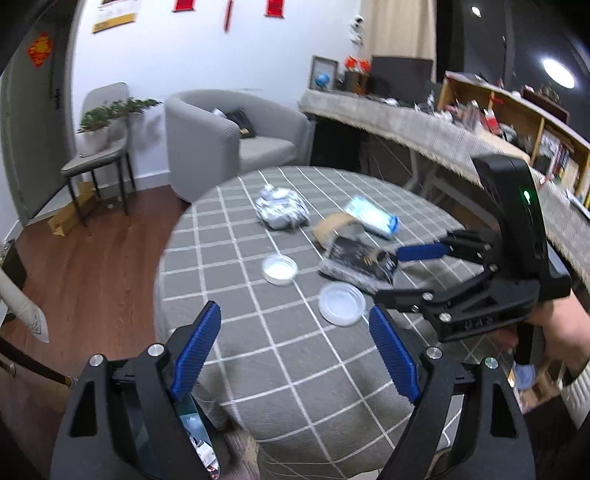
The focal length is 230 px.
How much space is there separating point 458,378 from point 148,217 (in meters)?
1.408

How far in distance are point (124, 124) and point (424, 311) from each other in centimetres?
157.5

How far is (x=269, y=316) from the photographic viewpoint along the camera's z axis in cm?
17.5

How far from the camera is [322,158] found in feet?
5.330

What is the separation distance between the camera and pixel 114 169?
3.833 feet

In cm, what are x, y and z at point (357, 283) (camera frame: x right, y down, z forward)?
(5.9, 3.6, 19.9)

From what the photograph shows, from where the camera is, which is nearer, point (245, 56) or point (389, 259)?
point (389, 259)

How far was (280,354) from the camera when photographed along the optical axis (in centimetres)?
15.0

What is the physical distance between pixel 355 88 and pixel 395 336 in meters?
1.883

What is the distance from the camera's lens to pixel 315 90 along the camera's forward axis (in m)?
1.384

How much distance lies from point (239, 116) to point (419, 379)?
148.0cm

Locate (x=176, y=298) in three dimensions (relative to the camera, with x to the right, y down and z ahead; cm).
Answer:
(-10.0, 4.6, 17.3)

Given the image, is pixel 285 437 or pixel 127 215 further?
pixel 127 215

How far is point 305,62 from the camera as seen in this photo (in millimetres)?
1300

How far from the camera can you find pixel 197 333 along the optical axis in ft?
0.283

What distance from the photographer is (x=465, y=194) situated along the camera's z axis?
35.15 inches

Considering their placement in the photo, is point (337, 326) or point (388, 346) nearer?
point (388, 346)

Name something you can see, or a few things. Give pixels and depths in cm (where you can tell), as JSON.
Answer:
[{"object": "potted plant", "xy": [100, 129]}, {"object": "black bag", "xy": [360, 262], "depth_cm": 20.2}, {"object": "grey armchair", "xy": [225, 137], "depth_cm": 75.1}]
